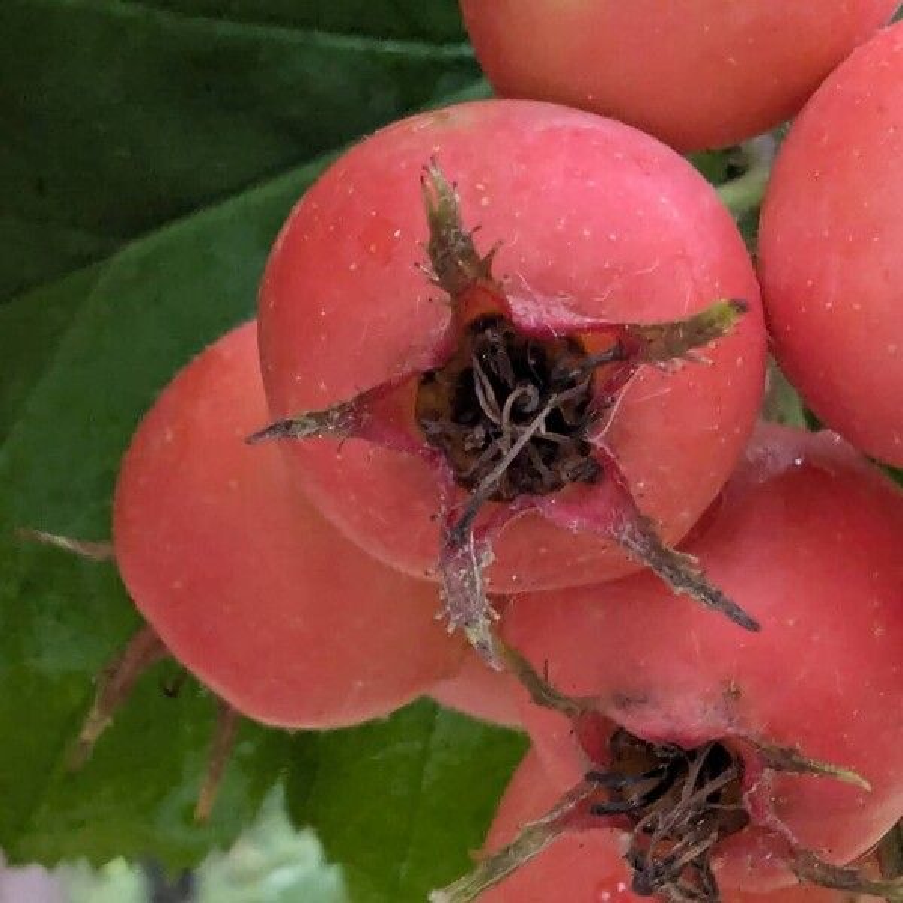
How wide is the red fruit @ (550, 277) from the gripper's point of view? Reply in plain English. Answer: The red fruit @ (550, 277): about 1.5 cm.
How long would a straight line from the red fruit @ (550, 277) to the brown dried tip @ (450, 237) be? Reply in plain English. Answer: Looks like 0.4 cm.
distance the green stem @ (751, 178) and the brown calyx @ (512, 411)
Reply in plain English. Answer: ~2.4 cm
